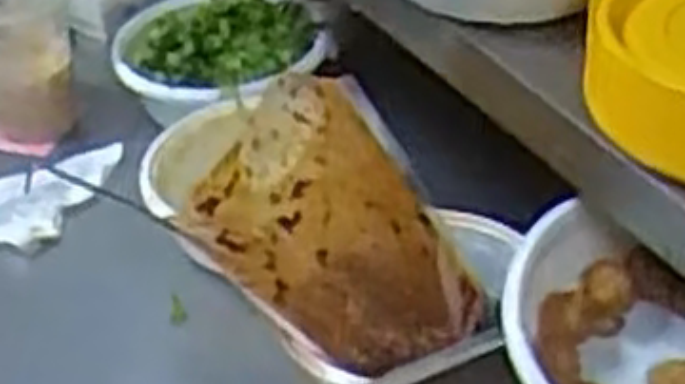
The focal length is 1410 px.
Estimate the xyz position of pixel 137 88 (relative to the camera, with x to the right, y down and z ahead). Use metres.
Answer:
(-0.159, -0.081, 1.109)

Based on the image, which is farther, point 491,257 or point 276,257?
point 491,257

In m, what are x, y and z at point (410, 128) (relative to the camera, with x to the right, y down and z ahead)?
(0.042, -0.040, 0.878)

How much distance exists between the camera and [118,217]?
1010 mm

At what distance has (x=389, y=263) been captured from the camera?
2.723 feet

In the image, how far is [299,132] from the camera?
0.88 m

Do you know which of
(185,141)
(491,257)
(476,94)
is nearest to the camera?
(476,94)

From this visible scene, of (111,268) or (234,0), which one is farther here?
(234,0)

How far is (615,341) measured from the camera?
2.588 ft

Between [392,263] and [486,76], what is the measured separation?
14.4 centimetres

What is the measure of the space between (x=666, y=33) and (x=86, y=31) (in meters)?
0.60

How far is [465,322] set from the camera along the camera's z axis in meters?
0.88

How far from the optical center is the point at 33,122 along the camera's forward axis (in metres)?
1.10

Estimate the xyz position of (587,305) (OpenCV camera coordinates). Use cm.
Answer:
(13.8, 6.4, 79.1)

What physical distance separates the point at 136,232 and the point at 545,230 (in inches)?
12.99

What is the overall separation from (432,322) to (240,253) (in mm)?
136

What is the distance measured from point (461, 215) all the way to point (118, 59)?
0.33m

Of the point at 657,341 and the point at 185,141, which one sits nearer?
the point at 657,341

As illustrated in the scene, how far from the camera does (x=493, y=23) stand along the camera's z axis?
2.538ft

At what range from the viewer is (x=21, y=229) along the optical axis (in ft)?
3.35

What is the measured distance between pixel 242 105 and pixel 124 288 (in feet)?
0.52

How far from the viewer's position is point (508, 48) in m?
0.75

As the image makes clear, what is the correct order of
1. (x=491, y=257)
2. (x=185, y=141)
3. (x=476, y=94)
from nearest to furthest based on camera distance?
(x=476, y=94), (x=491, y=257), (x=185, y=141)
